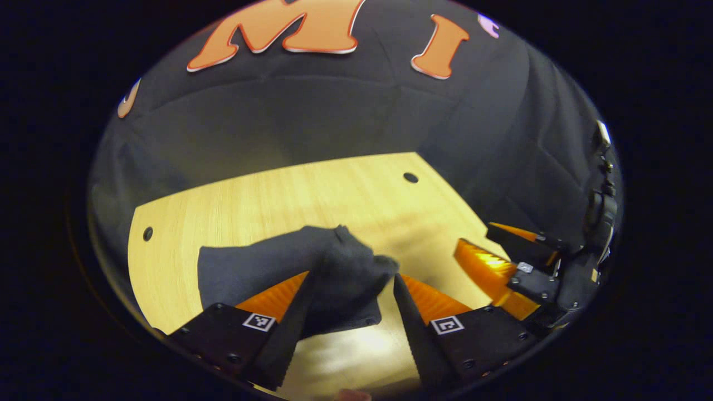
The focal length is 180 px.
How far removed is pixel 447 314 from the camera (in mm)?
79

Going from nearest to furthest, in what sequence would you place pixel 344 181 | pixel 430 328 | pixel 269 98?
pixel 430 328 < pixel 269 98 < pixel 344 181

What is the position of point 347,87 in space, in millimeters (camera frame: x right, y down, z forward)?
(-21, -318, 339)

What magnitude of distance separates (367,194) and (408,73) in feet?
1.318

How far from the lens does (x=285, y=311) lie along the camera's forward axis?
0.086 m

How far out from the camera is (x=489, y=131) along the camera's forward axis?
1.470 ft

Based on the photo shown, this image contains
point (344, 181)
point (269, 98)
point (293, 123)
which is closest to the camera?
point (269, 98)

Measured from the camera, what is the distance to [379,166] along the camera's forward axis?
57.3 cm

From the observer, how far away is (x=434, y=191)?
0.538 meters

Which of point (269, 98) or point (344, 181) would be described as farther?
point (344, 181)

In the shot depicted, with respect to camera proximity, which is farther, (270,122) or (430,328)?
(270,122)

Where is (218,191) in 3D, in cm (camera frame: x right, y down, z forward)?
(-38.3, -4.2, 39.0)

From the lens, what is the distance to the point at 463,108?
1.346 ft

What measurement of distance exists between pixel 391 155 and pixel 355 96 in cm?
31.7

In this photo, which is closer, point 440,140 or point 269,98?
point 269,98

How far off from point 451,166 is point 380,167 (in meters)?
0.287

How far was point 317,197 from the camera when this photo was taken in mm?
437

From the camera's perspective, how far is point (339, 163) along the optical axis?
1.788ft

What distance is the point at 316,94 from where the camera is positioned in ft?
1.081

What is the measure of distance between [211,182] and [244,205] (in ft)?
0.576

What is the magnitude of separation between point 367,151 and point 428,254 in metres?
0.392

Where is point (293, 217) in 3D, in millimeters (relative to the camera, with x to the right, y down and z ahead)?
(-141, 31, 385)

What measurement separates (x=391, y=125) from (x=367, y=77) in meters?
0.191
